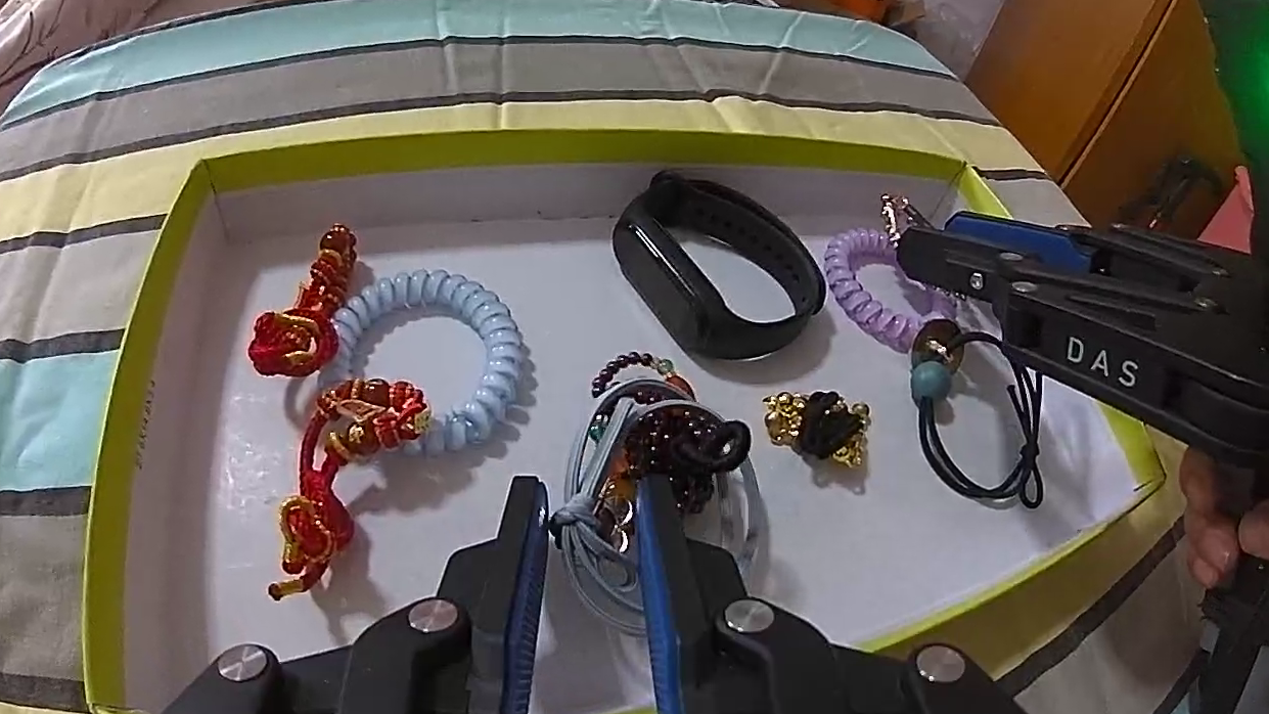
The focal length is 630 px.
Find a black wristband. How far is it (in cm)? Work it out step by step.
Location: (664, 274)
Endpoints: (642, 194), (789, 342)
Span in the image = √((789 - 642)² + (342 - 194)²) = 209 px
Physical span ≈ 6.2 cm
Depth = focal length × physical span / span in the image = 630 × 6.2 / 209 = 18.7 cm
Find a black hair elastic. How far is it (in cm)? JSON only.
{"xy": [931, 385], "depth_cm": 16.9}
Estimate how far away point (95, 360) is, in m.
0.139
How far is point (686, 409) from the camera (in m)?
0.136
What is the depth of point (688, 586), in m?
0.087
